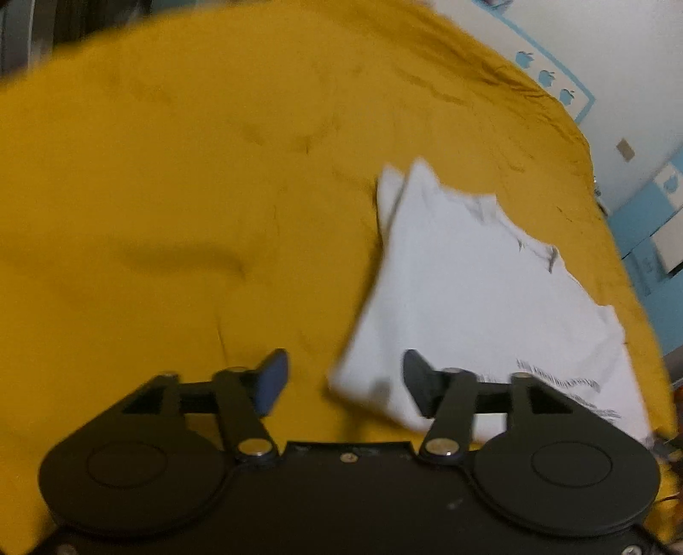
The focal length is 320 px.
Figure out whether the mustard-yellow bedspread at (179, 222) or pixel (463, 112) is nearer the camera.
mustard-yellow bedspread at (179, 222)
Which one is more distant from the lens: pixel (415, 281) or pixel (476, 130)?
pixel (476, 130)
Which has the larger distance to the camera, pixel (171, 336) or pixel (409, 157)?
pixel (409, 157)
Depth estimate for pixel (318, 131), please. (Unit: centimeters)
33.9
From pixel (318, 131), how far is the mustard-yellow bedspread at (179, 222)? (Unit: centimeters)
22.0
